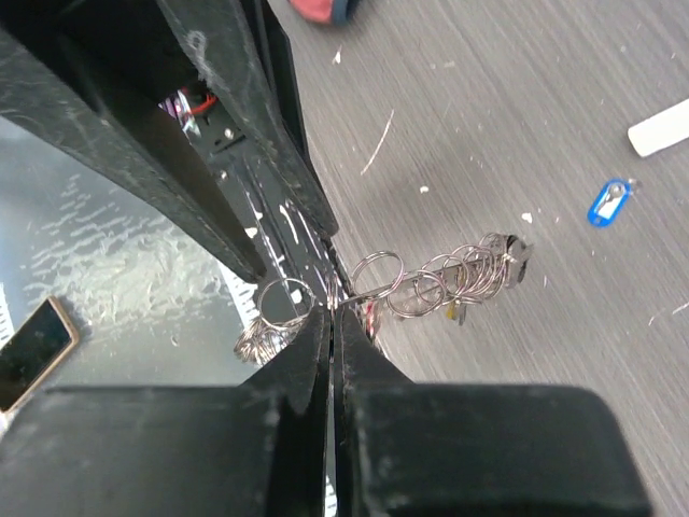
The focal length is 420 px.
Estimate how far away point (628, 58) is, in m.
0.404
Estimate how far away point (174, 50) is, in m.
0.136
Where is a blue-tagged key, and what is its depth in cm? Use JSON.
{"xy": [610, 200], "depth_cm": 39.6}
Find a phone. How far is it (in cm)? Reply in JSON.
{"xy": [32, 349], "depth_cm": 56.6}
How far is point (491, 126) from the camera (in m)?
0.434
